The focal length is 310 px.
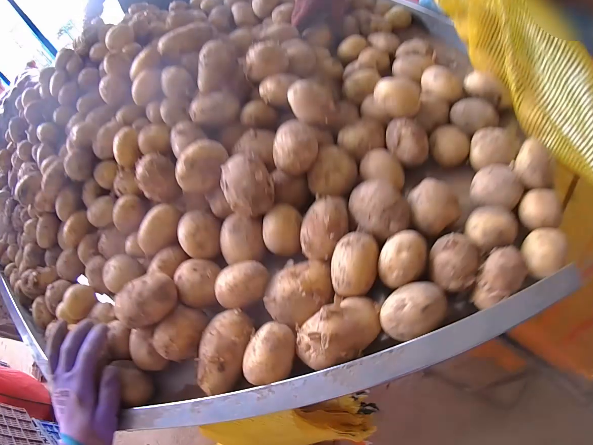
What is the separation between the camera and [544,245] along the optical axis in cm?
22.7

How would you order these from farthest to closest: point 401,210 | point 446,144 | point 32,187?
point 32,187
point 446,144
point 401,210

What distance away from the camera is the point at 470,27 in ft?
1.014

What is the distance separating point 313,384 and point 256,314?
0.119m

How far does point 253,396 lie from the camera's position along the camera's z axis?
0.232 m

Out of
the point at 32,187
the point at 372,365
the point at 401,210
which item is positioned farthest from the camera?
the point at 32,187

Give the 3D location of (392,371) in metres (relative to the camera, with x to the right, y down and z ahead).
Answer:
(0.076, 0.114, 0.216)

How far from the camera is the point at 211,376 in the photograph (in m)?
0.267

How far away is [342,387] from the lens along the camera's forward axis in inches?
8.64

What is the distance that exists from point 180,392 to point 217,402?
0.338ft

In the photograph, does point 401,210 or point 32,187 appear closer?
point 401,210

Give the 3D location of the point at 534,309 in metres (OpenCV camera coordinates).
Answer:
(0.211, 0.071, 0.210)

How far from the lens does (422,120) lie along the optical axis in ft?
1.139

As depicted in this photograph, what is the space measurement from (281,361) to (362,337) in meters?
0.074

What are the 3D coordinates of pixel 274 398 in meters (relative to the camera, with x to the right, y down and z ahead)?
(-0.018, 0.143, 0.228)

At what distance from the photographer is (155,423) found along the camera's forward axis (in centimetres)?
24.0

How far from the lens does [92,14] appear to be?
0.954 m

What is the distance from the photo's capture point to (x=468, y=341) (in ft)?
0.697

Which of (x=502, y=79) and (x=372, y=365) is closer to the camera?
(x=372, y=365)

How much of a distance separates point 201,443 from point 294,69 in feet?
3.815

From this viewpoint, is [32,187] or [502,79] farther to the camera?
[32,187]

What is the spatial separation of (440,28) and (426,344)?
53.5 cm

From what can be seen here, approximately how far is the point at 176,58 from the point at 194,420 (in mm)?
496
